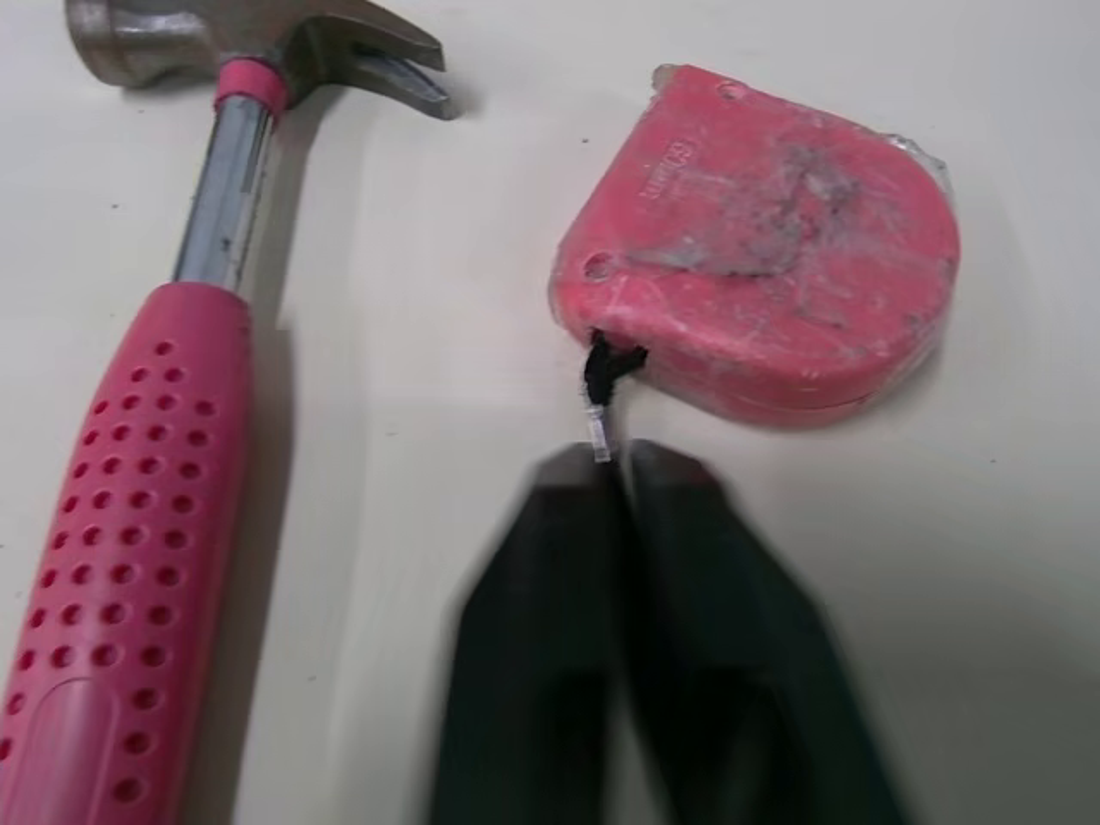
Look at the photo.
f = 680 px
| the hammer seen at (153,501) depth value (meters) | 0.086 |
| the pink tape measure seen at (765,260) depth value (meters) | 0.100 |
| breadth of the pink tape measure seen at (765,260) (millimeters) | 56 |
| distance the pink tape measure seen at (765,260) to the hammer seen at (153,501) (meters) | 0.091 |
